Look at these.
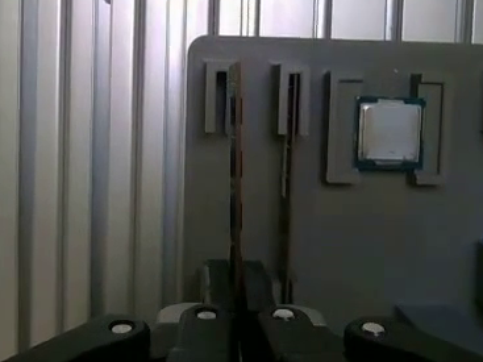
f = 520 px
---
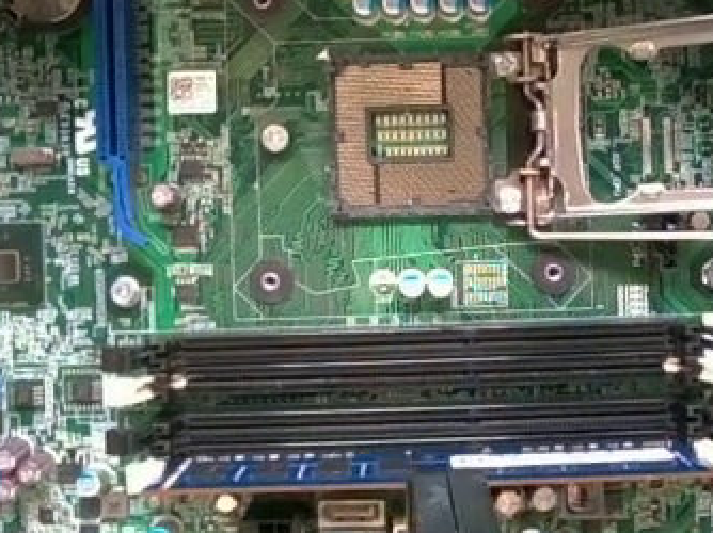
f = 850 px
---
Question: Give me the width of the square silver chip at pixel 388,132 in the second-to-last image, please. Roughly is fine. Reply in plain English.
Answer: About 3 centimeters.

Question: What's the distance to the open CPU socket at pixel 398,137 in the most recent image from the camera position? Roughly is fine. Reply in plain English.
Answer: 22 centimeters or so.

